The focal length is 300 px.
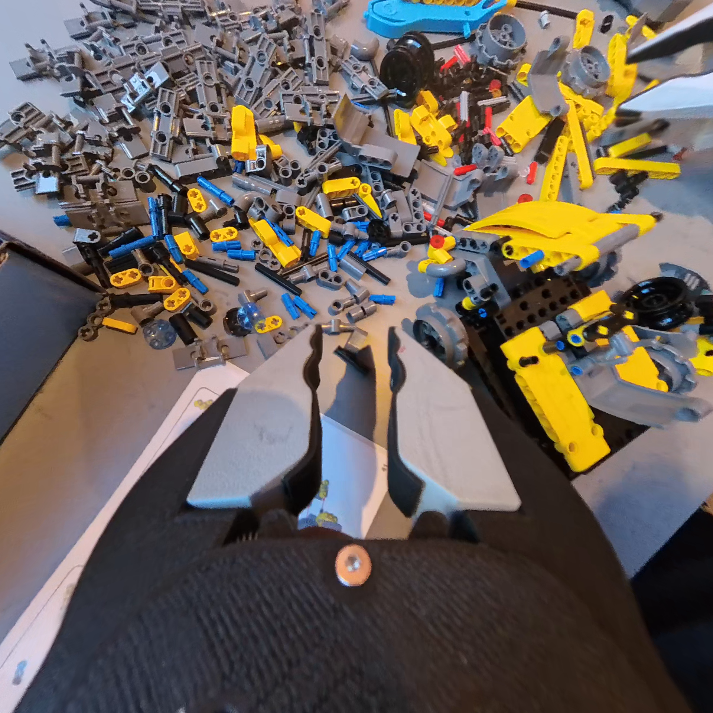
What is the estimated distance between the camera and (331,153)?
185 millimetres

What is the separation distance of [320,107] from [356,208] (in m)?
0.071

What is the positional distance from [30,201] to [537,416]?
30.2 cm

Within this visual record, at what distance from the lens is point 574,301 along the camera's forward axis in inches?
6.77

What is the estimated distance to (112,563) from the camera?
0.175 ft

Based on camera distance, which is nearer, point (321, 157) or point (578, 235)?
point (578, 235)

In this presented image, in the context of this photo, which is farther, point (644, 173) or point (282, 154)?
point (644, 173)

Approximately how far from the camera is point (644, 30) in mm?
245

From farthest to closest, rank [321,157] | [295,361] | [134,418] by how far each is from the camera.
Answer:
[321,157], [134,418], [295,361]

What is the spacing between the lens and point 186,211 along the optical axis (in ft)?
0.577

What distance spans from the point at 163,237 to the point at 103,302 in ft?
0.159

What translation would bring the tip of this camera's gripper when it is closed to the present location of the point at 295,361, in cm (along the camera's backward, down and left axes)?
(4.6, 1.7, 2.1)

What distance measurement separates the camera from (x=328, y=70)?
0.665ft

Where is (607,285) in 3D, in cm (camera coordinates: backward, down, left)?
(-21.4, -5.1, -18.0)

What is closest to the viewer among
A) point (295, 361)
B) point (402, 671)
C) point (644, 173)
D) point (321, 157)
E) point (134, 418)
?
point (402, 671)

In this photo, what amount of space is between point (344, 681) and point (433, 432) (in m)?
0.051

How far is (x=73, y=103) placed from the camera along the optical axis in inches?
6.96

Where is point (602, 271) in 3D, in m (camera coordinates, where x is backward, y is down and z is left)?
(-0.178, -0.051, -0.147)

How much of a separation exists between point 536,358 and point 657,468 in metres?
0.144

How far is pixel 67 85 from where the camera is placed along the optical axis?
0.547 feet

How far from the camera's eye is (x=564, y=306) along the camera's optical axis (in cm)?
17.0

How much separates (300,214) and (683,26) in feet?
0.879

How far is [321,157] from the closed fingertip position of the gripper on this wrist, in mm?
113

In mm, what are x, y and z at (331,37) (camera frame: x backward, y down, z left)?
(-208, -222, 18)

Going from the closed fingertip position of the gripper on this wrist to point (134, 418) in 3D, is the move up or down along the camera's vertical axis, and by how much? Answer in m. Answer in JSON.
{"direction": "down", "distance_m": 0.048}

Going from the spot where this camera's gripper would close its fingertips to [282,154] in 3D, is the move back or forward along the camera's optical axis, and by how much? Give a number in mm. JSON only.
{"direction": "forward", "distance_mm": 39}

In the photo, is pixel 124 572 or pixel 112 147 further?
pixel 112 147
